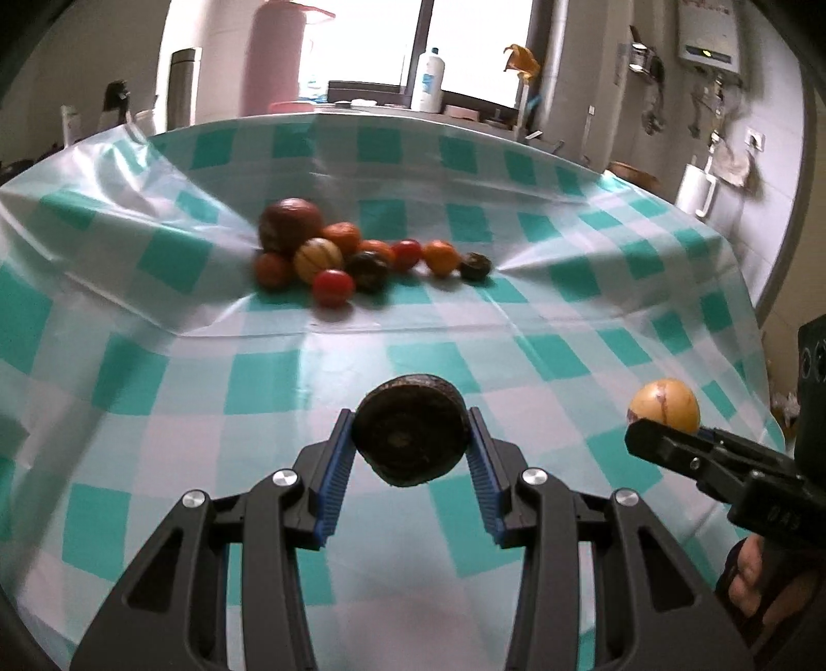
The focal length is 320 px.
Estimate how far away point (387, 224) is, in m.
0.36
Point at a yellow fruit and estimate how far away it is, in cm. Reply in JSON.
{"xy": [666, 401], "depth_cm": 11.2}
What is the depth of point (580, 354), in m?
0.27
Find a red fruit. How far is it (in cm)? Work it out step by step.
Location: (334, 287)
Edges: (333, 269), (333, 307)
Size in pixels = 307 - 269 = 38 px
Real size ~ 3.2 cm
Distance from the camera = focal length * real size / size in pixels = 320 * 3.2 / 38 = 26.9 cm
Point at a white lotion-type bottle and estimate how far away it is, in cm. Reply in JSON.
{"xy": [431, 66], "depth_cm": 73.5}
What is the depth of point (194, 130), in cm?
27.8
